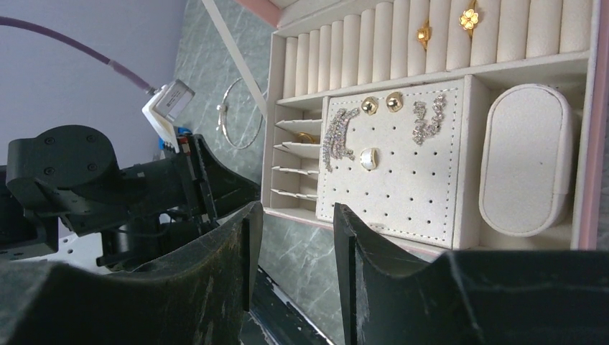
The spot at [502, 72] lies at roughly 6.3in from the camera.
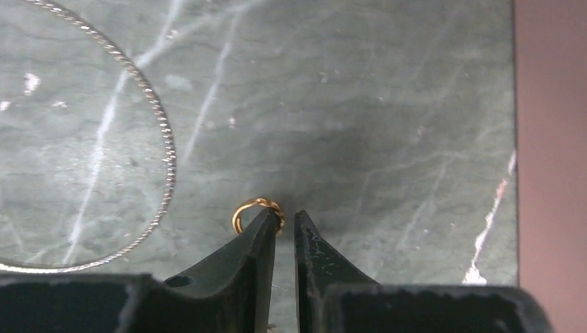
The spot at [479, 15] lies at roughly 5.1in from the camera.
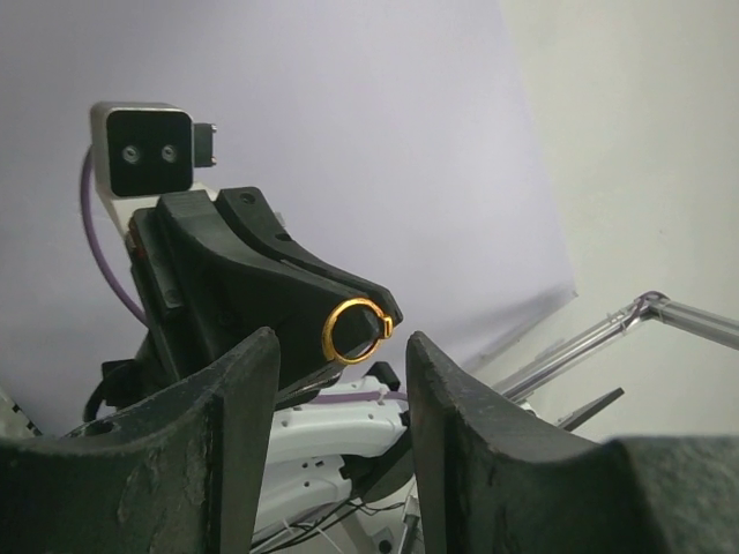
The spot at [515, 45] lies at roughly 32.9in from the camera.
